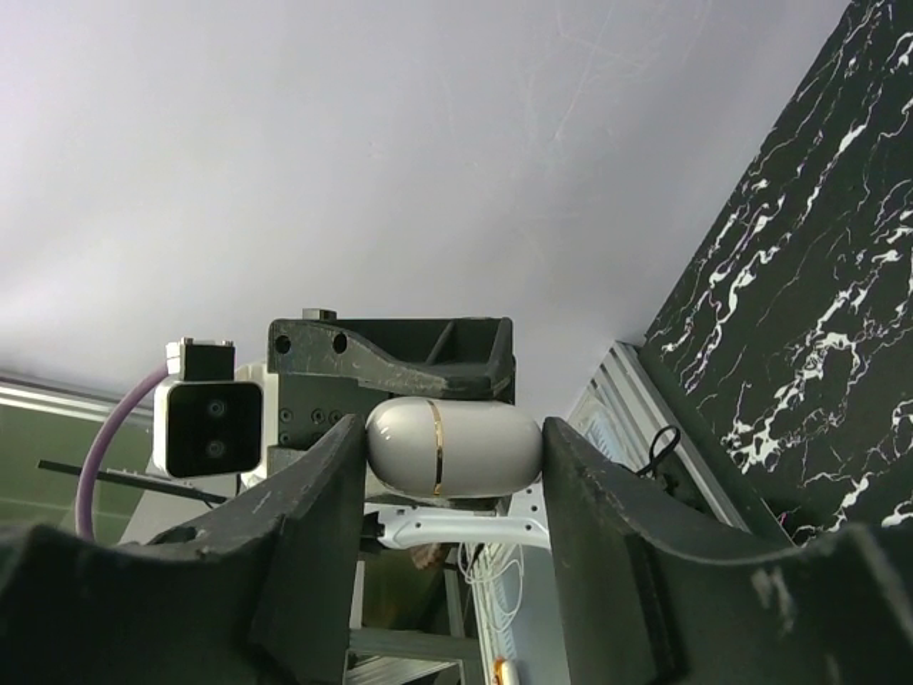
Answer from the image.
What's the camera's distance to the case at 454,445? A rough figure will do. 0.13 meters
